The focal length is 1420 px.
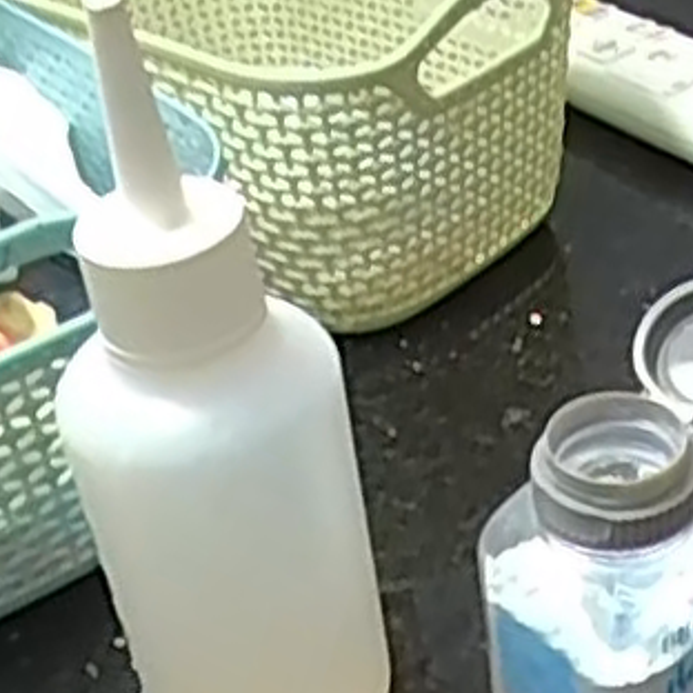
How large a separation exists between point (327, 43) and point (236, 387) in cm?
28.6

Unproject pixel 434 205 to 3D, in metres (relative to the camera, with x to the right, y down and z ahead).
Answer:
(0.023, -0.037, 0.369)

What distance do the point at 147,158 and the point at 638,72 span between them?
0.921 feet

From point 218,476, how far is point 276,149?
14.0cm

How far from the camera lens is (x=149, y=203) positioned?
218 millimetres

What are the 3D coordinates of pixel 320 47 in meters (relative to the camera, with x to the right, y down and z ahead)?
(-0.008, -0.102, 0.492)

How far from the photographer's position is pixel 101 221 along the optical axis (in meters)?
0.220

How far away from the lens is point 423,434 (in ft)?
1.166

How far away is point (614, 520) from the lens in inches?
9.08

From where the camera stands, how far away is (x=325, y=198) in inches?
13.97

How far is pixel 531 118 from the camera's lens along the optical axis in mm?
383

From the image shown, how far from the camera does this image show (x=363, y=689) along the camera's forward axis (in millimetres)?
271

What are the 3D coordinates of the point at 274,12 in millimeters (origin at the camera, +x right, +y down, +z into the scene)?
(-24, -113, 489)

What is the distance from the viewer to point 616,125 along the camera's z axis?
466mm

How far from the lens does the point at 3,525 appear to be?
0.983 ft
